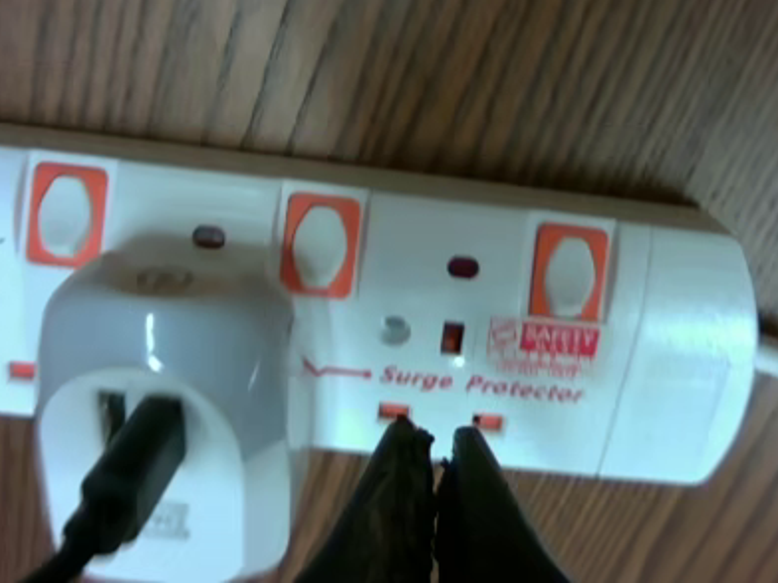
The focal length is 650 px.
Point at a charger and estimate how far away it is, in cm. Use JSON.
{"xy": [129, 474], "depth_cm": 9.9}
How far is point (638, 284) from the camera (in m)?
0.143
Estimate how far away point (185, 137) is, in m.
0.154
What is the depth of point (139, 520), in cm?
9.9
